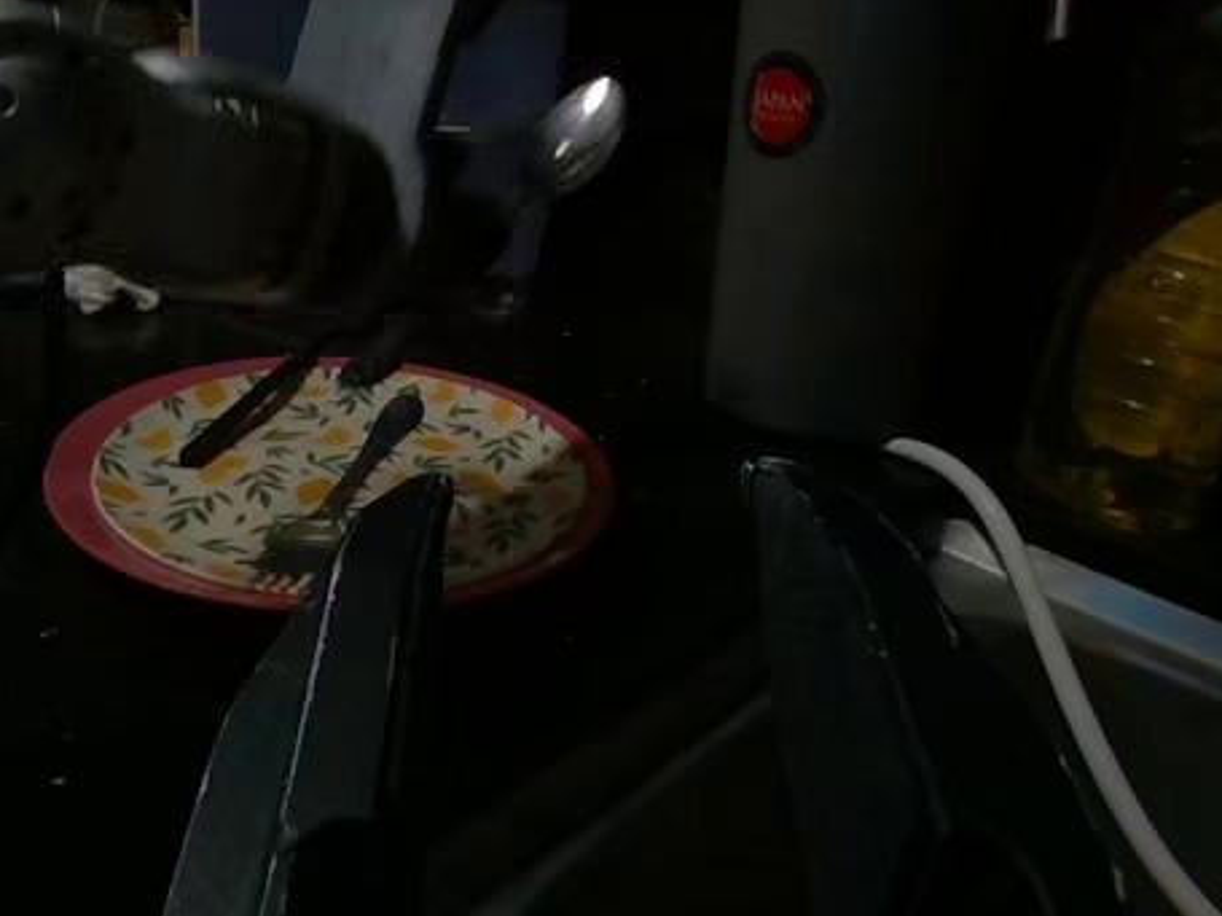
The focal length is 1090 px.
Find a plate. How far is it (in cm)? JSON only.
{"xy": [181, 530], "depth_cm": 39.9}
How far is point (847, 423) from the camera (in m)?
0.518
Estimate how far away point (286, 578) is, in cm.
36.8
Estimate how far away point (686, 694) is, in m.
0.366
